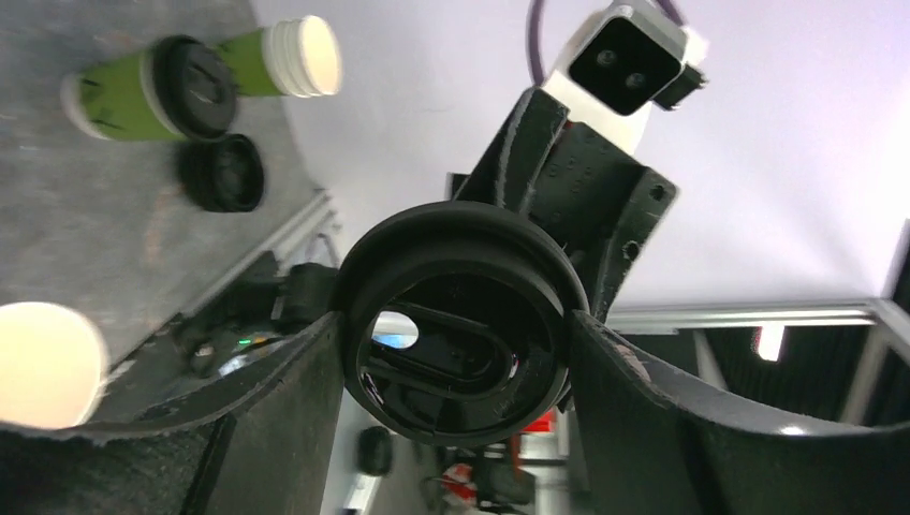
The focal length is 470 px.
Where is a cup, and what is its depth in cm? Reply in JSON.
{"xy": [156, 96], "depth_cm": 36.7}
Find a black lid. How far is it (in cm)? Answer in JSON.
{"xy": [194, 81], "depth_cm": 38.2}
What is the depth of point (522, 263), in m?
0.13
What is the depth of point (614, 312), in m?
0.85
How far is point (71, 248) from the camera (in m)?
0.40
